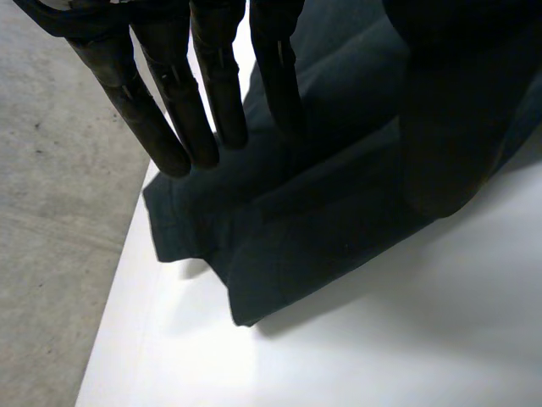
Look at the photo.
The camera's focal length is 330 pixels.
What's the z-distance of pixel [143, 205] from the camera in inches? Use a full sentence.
The image puts pixel [143, 205] at a depth of 20.8 in.
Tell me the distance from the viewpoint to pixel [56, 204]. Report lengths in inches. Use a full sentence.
Pixel [56, 204] sits 18.9 in from the camera.
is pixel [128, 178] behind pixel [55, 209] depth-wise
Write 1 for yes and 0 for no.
1
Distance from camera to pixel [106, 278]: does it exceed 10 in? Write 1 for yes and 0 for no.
1
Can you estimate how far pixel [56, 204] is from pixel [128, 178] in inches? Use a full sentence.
As the crow flies, pixel [128, 178] to pixel [56, 204] is 4.5 in.
